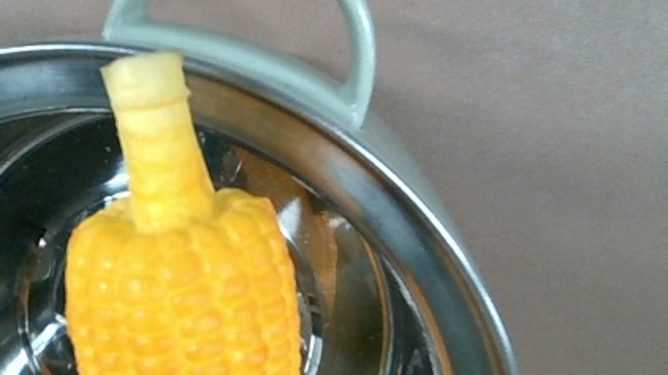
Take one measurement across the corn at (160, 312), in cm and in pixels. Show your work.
Physical size ≈ 4.5 cm
Endpoints: (69, 321), (294, 300)
Size in pixels = √((294 − 69)² + (321 − 300)²) = 226 px
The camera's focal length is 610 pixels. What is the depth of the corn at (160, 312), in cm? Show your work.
Distance from the camera = focal length × physical size ÷ size in pixels = 610 × 4.5 ÷ 226 = 12.1 cm
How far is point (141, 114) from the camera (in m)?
0.12
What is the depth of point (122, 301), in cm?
11.2
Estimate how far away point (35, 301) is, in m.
0.25
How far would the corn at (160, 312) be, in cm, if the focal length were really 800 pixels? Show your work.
Distance from the camera = focal length × physical size ÷ size in pixels = 800 × 4.5 ÷ 226 = 15.9 cm
